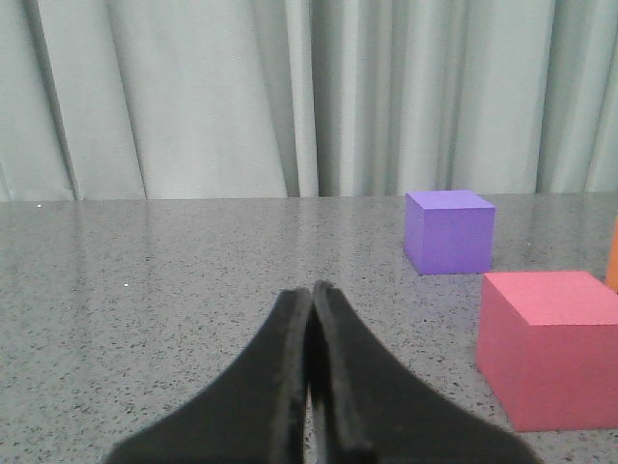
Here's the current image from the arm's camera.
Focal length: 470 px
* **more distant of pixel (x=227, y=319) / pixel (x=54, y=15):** Pixel (x=54, y=15).
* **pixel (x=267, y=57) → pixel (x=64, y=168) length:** 0.32 meters.
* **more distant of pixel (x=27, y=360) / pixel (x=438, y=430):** Pixel (x=27, y=360).
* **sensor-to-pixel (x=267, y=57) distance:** 0.63 meters.
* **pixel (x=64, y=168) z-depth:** 0.66 meters.
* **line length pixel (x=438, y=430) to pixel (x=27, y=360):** 0.31 meters.
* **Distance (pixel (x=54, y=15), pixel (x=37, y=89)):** 0.10 meters.
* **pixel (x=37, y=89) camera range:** 0.62 meters.
